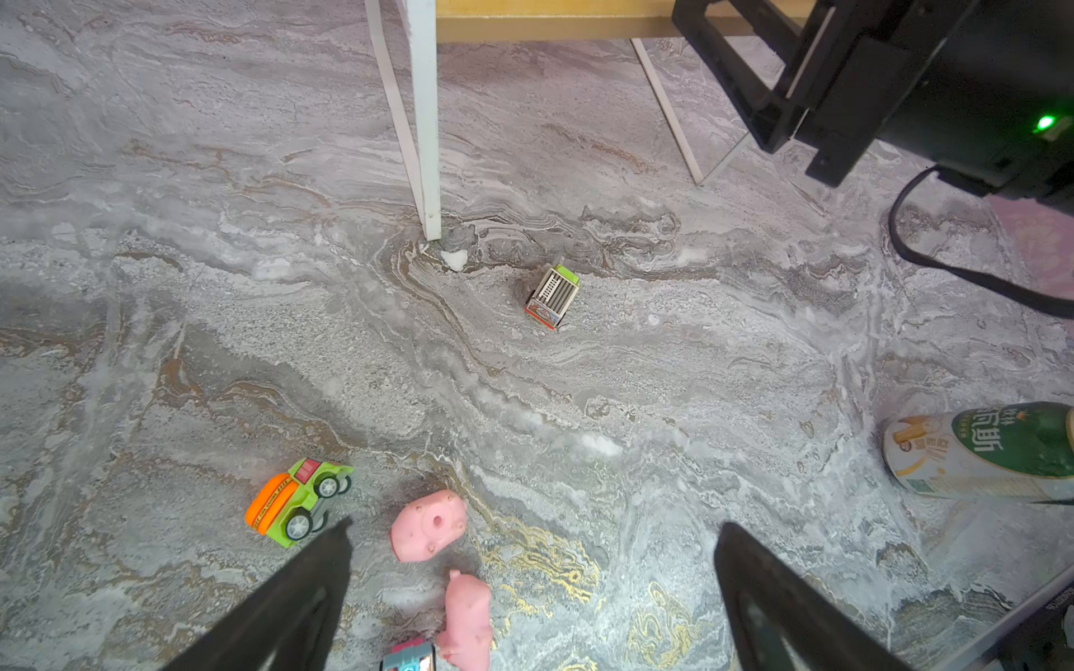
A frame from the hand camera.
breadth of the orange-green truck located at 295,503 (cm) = 3.7
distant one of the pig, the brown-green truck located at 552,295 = brown-green truck
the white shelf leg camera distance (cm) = 21.6
